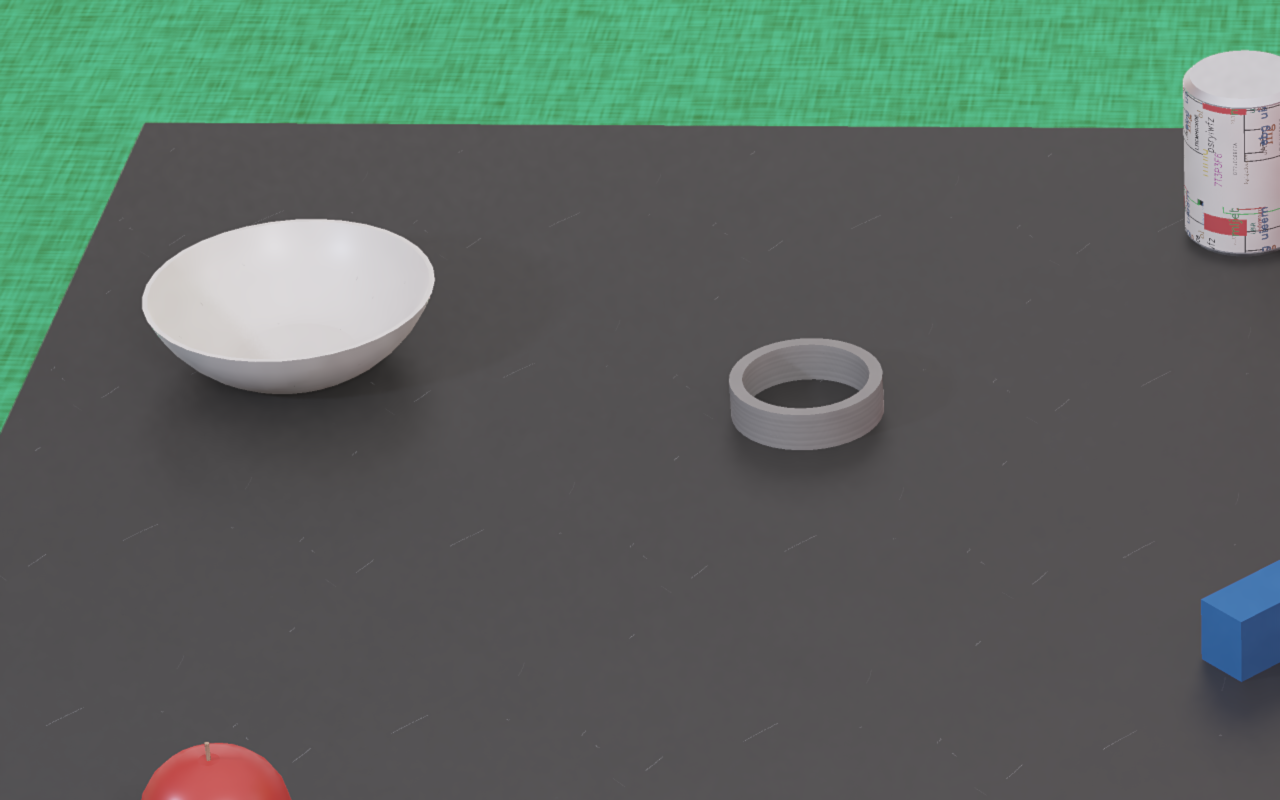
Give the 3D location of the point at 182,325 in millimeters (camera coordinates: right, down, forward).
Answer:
(-281, -46, 3275)

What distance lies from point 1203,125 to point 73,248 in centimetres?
207.7

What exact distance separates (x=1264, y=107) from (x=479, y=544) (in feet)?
1.878

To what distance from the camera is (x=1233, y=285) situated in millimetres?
3281

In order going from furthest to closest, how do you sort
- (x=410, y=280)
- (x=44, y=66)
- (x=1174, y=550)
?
(x=44, y=66), (x=410, y=280), (x=1174, y=550)

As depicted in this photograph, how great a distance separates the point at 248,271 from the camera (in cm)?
332.0

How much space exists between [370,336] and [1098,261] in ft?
1.496

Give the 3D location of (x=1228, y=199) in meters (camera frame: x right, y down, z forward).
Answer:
(0.364, -0.124, 3.289)

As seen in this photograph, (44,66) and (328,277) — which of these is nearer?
(328,277)

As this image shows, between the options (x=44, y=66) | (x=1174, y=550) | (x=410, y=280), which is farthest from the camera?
(x=44, y=66)

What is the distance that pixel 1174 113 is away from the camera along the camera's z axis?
524.7 cm

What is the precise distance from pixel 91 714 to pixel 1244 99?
0.824m

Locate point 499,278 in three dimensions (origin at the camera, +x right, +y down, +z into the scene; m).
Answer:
(-0.088, -0.076, 3.348)

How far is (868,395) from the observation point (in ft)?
10.317

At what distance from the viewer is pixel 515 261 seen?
11.045 feet

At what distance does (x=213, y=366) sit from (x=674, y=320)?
294 millimetres

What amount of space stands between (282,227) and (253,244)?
0.069 ft

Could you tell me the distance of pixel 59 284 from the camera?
5.087 metres

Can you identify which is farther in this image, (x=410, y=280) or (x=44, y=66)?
(x=44, y=66)

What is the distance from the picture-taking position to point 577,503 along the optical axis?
10.189 feet

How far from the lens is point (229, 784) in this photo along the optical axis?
275.0 centimetres

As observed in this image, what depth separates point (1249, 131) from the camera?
3263 millimetres
